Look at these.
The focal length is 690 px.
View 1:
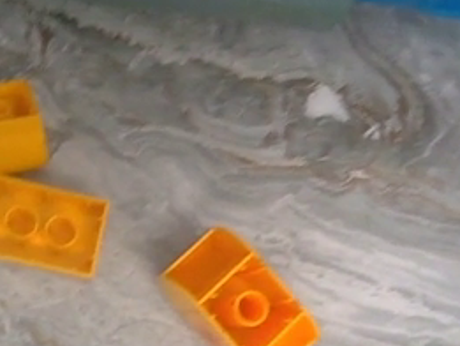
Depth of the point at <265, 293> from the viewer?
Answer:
Close to 26.8 cm.
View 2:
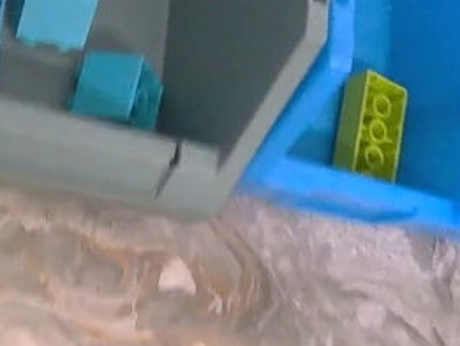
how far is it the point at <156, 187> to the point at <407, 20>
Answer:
23.3 cm or so.
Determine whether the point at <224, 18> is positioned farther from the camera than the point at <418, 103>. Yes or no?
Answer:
no
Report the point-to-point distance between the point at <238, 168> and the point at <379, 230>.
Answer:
They're about 16.4 cm apart.
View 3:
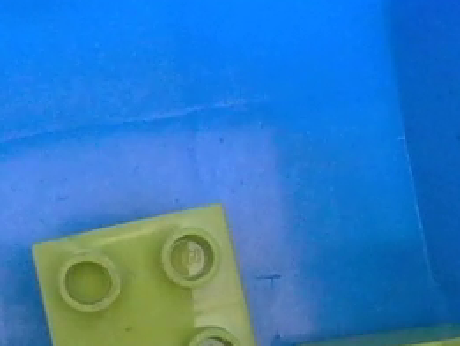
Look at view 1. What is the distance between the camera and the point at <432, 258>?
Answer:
The point at <432, 258> sits about 33.5 cm away.
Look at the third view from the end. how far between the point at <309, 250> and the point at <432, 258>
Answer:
Around 6.3 cm, point to point.
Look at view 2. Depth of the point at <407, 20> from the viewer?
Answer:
44.4 cm.
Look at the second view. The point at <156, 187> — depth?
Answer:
That's 28.8 cm.
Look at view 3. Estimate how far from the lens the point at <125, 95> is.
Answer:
About 13.0 cm.
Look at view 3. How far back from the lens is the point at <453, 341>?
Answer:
I'd say 11.6 cm.
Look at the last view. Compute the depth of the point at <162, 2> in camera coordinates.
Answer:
It's 13.3 cm away.
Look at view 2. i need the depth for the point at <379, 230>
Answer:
Close to 42.7 cm.
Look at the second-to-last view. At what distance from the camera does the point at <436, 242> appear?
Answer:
45.3 cm from the camera.
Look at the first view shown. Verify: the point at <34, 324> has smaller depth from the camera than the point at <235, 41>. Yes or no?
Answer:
yes
